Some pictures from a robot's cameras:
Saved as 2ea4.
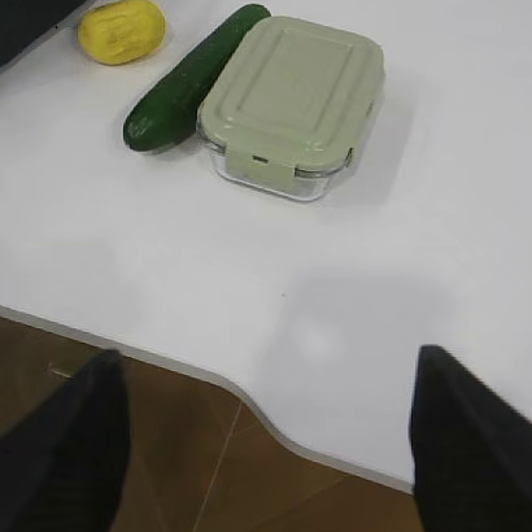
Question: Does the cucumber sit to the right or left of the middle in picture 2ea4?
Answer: left

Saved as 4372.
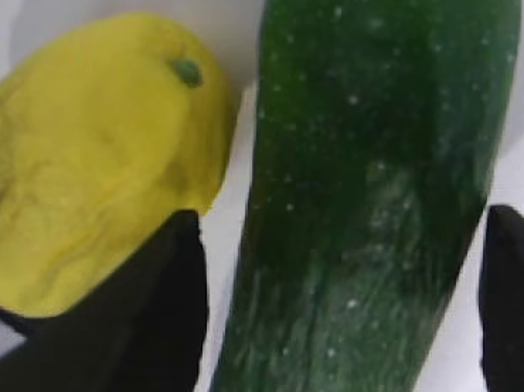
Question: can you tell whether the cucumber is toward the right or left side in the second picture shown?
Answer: right

